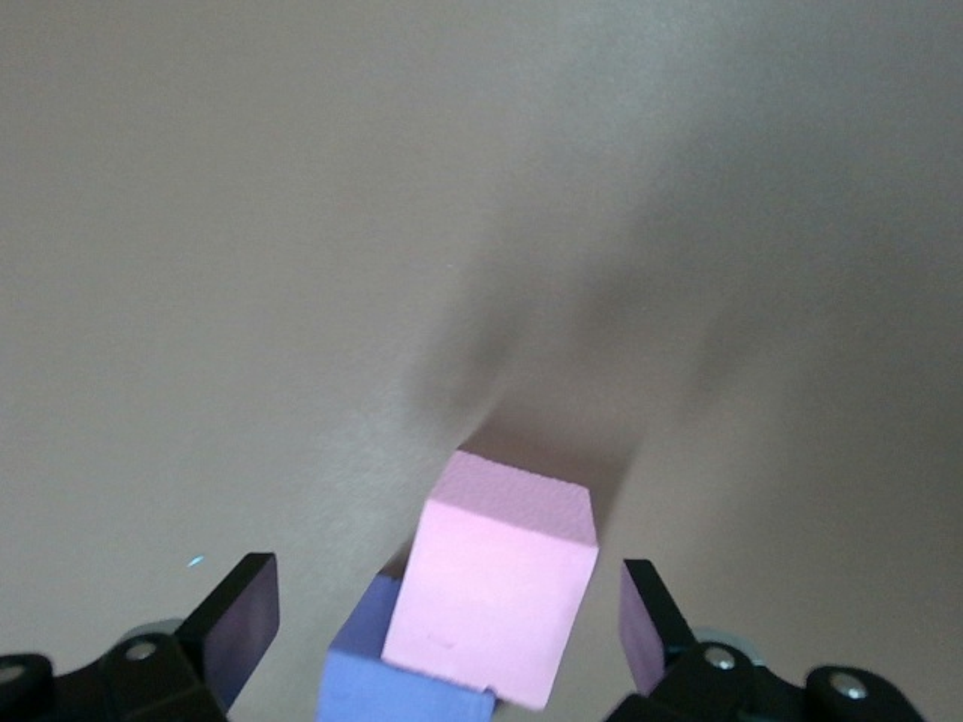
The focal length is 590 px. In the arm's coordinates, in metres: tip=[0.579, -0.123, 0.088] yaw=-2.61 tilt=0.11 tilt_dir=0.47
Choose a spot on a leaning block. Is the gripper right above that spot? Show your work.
Leaning block: at (497, 594)
Spot straight below the gripper: (466, 543)
Offset right in the image ~ 0.009 m
Offset up in the image ~ -0.018 m
Image right, in the arm's axes = (cos(yaw), sin(yaw)) = (cos(-2.61), sin(-2.61)) = (-0.862, -0.507)
Image up, in the arm's axes = (-sin(yaw), cos(yaw)) = (0.507, -0.862)
Move = offset right * image right + offset up * image up = 0.009 * (-0.862, -0.507) + (-0.018) * (0.507, -0.862) = (-0.017, 0.011) m
Goal = tip + move = (0.579, -0.123) + (-0.017, 0.011) = (0.562, -0.112) m
Length of the move = sqrt((-0.017)**2 + 0.011**2) = 0.02025 m
Lined up (within 0.02 m)? 0.02025 >= 0.02, so no
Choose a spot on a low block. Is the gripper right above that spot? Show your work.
Low block: at (384, 679)
Spot straight below the gripper: (466, 543)
Offset right in the image ~ -0.031 m
Offset up in the image ~ -0.051 m
Image right, in the arm's axes = (cos(yaw), sin(yaw)) = (cos(-2.61), sin(-2.61)) = (-0.862, -0.507)
Image up, in the arm's axes = (-sin(yaw), cos(yaw)) = (0.507, -0.862)
Move = offset right * image right + offset up * image up = -0.031 * (-0.862, -0.507) + (-0.051) * (0.507, -0.862) = (0.001, 0.060) m
Goal = tip + move = (0.579, -0.123) + (0.001, 0.060) = (0.580, -0.063) m
Length of the move = sqrt(0.001**2 + 0.060**2) = 0.060 m
Lined up (within 0.02 m)? 0.060 >= 0.02, so no
